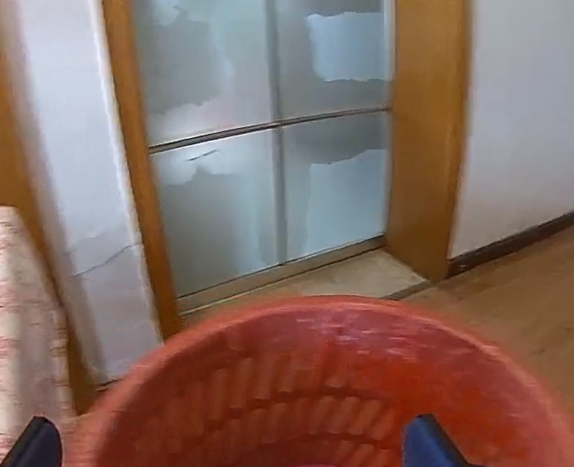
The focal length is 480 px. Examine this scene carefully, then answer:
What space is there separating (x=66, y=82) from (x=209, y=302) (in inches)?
36.40

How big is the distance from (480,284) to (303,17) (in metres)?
1.107

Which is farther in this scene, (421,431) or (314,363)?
(314,363)

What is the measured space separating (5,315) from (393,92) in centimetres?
152.1

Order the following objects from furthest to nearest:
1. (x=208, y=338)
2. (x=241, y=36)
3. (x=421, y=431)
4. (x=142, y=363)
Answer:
1. (x=241, y=36)
2. (x=208, y=338)
3. (x=142, y=363)
4. (x=421, y=431)

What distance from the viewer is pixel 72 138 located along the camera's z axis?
2.962 ft

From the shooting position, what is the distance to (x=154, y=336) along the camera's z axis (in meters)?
1.187

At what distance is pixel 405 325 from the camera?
314 mm

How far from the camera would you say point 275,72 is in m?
1.401

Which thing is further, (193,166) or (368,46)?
(368,46)

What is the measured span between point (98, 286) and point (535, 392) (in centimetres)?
100.4

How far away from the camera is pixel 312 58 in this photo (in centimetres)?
144.3

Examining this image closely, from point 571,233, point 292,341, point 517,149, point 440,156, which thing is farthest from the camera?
point 571,233

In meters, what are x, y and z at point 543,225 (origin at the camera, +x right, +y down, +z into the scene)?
(1.168, -0.069, 1.972)

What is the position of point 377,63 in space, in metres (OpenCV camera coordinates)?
(0.317, -0.587, 1.567)

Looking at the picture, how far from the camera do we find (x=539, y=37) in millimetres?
1497

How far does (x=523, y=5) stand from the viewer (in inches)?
54.99

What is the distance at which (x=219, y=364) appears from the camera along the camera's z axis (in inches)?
12.27

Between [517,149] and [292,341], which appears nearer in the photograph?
[292,341]

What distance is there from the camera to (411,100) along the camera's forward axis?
1.545m

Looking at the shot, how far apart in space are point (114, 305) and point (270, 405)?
85.2 cm

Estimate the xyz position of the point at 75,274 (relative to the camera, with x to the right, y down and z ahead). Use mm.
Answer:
(-478, 85, 1018)

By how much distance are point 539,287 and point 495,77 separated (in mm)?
788
